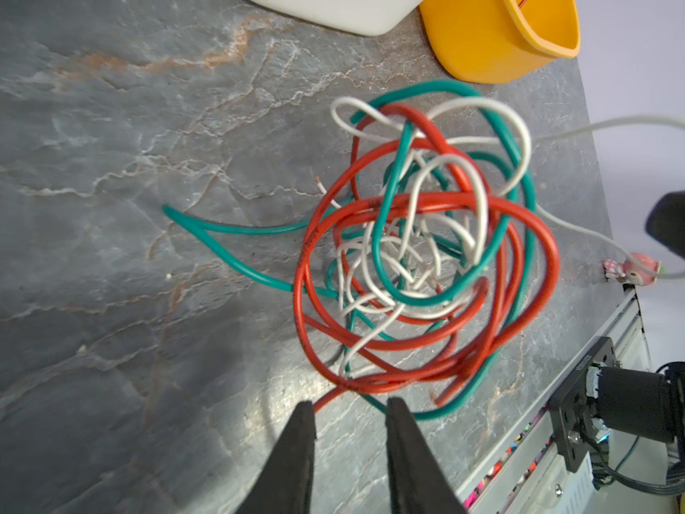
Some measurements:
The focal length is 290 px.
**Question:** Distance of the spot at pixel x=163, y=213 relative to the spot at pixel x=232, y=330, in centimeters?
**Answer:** about 5.4 cm

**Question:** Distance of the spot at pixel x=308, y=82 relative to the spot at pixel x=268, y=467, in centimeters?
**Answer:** about 16.9 cm

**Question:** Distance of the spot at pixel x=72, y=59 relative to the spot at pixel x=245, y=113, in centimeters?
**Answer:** about 6.3 cm

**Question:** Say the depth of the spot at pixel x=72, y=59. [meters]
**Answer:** about 0.107 m

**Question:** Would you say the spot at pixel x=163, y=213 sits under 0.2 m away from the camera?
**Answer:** yes

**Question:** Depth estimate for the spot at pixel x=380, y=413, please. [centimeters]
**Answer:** about 16.8 cm

